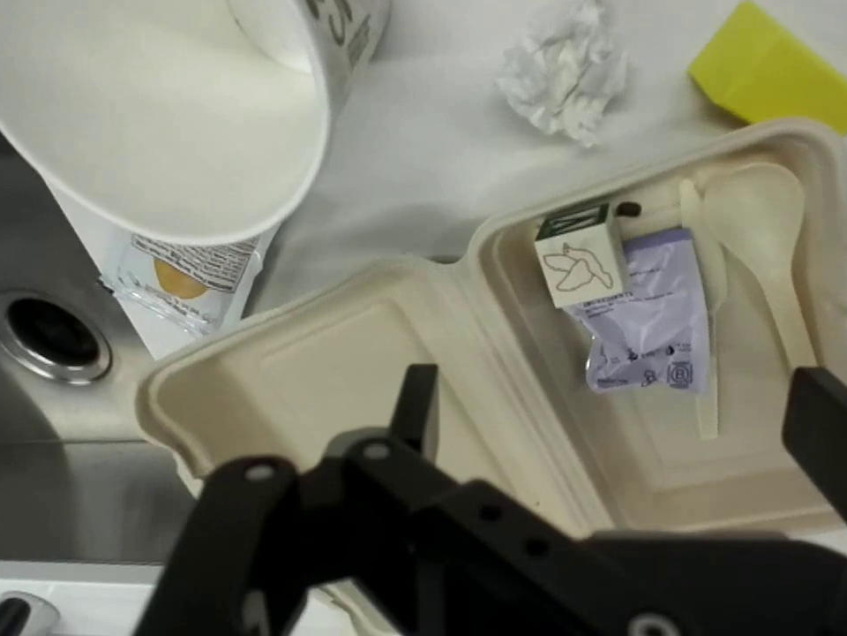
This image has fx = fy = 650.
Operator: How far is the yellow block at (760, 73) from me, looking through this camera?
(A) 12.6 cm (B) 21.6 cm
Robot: B
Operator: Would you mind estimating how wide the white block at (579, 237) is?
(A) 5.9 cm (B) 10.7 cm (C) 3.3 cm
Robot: C
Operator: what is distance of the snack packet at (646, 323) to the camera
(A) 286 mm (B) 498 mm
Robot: A
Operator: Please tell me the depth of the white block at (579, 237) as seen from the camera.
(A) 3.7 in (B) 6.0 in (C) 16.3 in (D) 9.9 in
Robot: D
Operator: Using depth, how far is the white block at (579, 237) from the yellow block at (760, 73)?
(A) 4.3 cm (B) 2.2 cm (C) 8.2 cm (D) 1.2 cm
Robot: C
